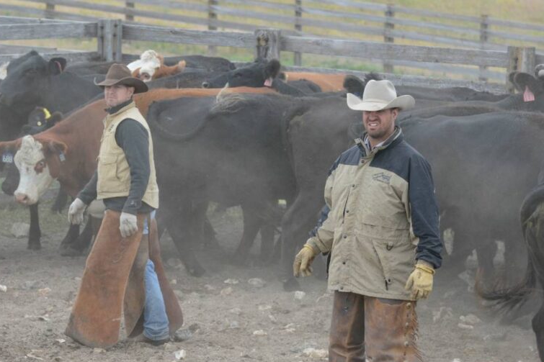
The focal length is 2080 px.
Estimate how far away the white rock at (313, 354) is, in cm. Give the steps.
Endpoints: (302, 352), (327, 355)
Physical size ≈ 18.6 cm
Apparent size = √((327 - 302)² + (355 - 352)²) = 25 px
Depth = focal length · physical size / apparent size = 2080 · 18.6 / 25 = 1547.5 cm
